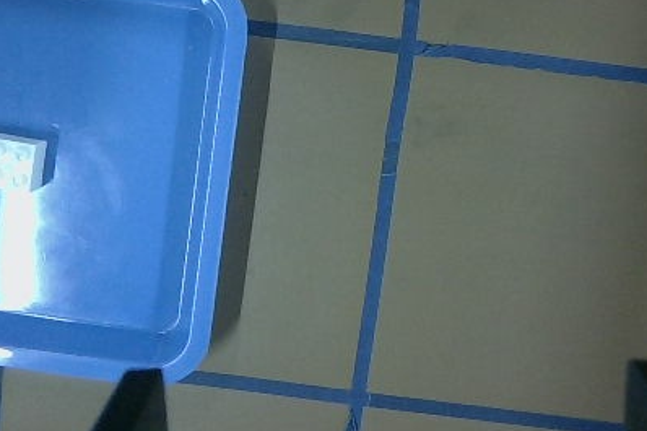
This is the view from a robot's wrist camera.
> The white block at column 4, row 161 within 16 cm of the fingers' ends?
No
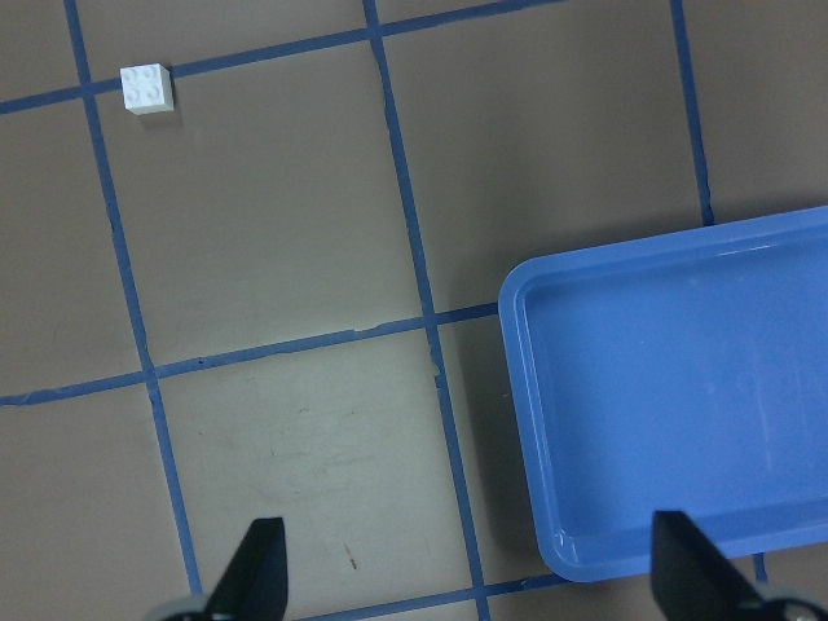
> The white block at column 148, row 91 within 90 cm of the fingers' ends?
Yes
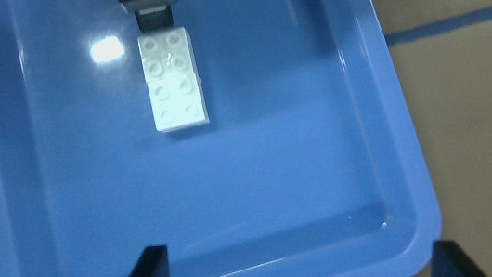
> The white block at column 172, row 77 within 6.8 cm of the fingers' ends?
No
